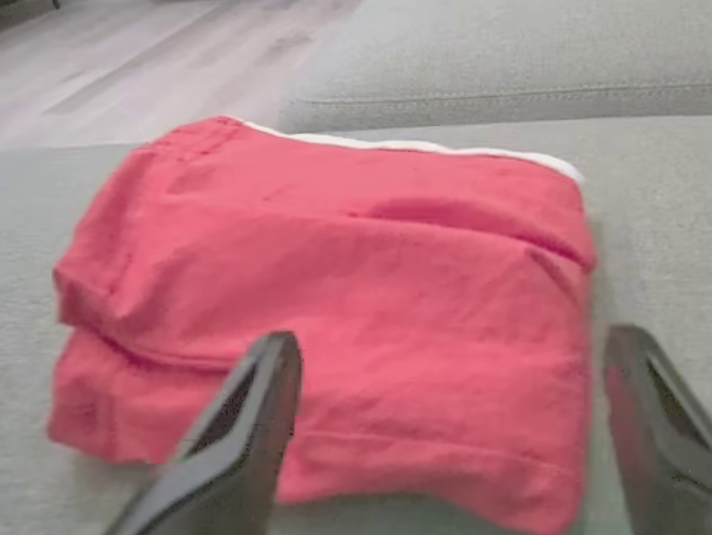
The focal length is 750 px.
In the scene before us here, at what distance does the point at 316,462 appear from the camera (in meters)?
0.18

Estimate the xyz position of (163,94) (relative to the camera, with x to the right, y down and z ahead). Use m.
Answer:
(-0.468, -0.423, 1.924)

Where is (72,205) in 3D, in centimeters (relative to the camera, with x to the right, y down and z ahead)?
(-14.6, -3.2, 41.0)

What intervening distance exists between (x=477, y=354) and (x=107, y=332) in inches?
4.32

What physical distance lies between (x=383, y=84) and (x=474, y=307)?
472mm

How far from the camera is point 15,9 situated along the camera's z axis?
10.451 feet

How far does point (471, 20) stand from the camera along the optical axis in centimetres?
69.9

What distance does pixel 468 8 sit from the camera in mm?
730

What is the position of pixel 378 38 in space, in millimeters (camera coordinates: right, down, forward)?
(23, -214, 714)

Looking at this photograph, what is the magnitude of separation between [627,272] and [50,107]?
194.4 centimetres

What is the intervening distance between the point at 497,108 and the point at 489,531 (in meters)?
0.47

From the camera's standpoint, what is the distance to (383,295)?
214 mm

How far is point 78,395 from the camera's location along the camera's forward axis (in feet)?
0.73

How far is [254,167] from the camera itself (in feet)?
0.90

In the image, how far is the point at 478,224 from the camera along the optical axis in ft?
0.79

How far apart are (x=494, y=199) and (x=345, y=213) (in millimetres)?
50

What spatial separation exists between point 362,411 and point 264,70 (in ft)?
6.13

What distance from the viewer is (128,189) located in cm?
25.8
